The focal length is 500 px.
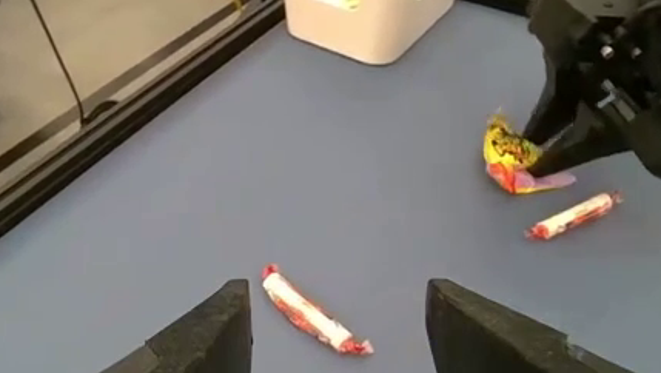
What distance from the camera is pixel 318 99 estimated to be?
0.455 meters

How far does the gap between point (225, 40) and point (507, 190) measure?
0.971ft

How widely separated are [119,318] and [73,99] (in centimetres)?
183.9

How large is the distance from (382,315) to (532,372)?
0.239m

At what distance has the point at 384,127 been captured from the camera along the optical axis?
1.414 ft

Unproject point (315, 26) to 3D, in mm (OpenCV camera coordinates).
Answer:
(-17, -156, 504)

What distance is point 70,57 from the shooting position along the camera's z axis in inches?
81.02

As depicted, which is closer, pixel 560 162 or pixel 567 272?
pixel 567 272

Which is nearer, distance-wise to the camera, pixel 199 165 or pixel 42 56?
pixel 199 165

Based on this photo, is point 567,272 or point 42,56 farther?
point 42,56

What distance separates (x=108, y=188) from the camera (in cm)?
36.3

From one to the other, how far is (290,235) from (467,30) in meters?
0.339

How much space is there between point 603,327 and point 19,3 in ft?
9.335

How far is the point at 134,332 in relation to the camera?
0.281 metres

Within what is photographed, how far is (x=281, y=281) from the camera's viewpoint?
30.2cm

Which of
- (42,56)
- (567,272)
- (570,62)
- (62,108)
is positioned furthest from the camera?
(42,56)

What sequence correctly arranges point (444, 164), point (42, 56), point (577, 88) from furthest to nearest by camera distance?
1. point (42, 56)
2. point (444, 164)
3. point (577, 88)

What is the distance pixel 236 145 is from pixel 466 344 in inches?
13.38

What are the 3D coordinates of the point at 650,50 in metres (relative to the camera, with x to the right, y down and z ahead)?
(0.179, -0.076, 0.299)

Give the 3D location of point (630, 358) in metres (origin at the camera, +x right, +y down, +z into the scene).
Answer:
(0.172, 0.099, 0.291)

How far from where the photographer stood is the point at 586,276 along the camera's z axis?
33.2 centimetres

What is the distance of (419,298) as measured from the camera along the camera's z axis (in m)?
0.311

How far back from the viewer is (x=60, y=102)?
184.3 cm
